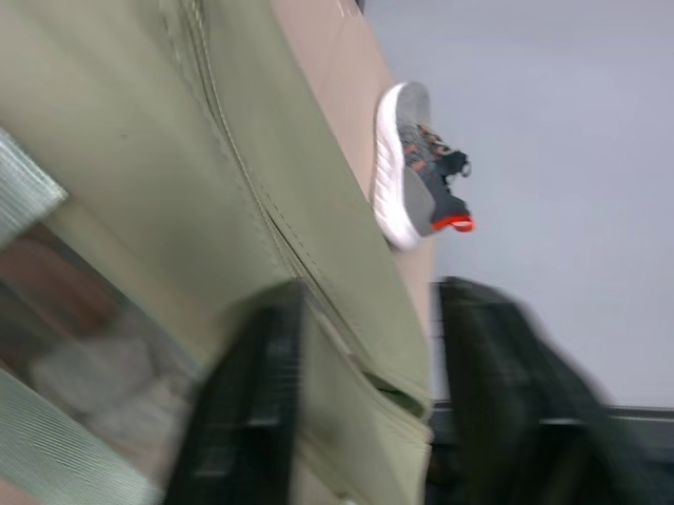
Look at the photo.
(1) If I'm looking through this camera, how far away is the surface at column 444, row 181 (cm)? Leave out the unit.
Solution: 53.1
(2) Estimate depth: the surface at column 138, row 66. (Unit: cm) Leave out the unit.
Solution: 7.6
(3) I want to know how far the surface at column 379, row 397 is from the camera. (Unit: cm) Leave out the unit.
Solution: 13.2
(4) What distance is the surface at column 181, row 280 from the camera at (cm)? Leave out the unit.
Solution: 9.3
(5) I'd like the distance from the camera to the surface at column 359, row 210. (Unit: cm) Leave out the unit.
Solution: 12.4
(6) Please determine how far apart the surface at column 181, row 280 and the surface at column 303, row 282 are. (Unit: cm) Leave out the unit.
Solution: 3.0
